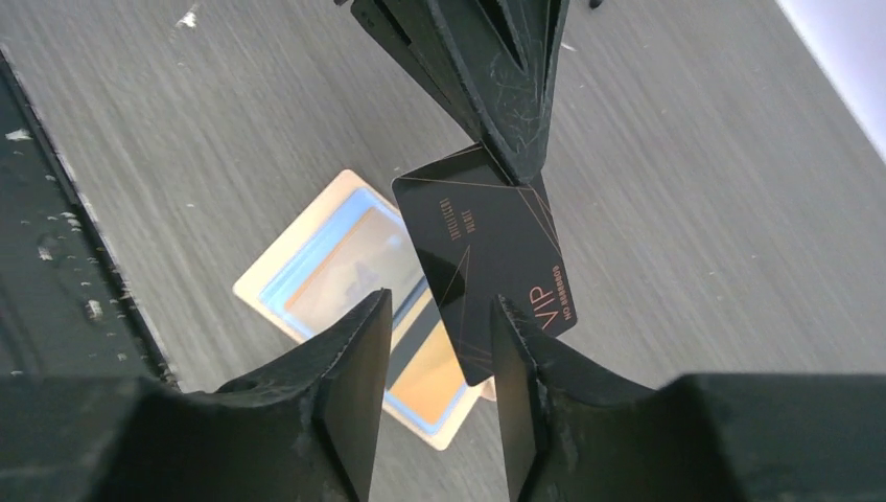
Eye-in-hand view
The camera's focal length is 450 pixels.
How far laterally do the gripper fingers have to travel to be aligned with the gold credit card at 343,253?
60 mm to the left or so.
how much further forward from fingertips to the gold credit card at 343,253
Approx. 94 mm.
